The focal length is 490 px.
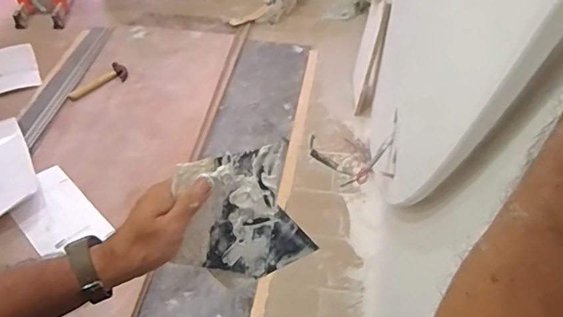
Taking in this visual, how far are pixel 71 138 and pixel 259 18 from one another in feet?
3.662

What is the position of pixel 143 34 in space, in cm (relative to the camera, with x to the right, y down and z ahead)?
(-67.5, -60.4, 243.1)

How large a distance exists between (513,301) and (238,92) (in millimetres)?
2055

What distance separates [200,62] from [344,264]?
117.4cm

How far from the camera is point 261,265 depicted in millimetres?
511

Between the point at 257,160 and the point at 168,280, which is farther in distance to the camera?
the point at 168,280

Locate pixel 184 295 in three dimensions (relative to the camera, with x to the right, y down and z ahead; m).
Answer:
(-0.310, 0.435, 1.554)

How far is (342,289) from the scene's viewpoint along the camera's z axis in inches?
61.51

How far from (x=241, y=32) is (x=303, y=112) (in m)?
0.625

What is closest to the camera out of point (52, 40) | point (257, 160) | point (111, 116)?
point (257, 160)

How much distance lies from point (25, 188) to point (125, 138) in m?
0.421

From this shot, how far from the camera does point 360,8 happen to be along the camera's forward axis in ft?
8.334

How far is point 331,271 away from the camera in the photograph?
5.280 feet

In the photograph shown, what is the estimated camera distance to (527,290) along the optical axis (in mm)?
176

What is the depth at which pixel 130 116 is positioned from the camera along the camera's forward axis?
2.067 metres

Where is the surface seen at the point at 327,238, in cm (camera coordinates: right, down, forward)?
(15.9, 27.9, 170.5)

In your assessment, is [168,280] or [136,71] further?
[136,71]

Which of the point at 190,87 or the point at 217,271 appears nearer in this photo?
the point at 217,271

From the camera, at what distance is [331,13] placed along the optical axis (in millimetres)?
2589

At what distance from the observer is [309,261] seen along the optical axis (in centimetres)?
164.0

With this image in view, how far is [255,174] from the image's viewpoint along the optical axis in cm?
47.5

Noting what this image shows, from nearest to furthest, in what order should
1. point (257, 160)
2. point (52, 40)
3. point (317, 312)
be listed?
point (257, 160) < point (317, 312) < point (52, 40)

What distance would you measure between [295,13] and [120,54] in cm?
90.3
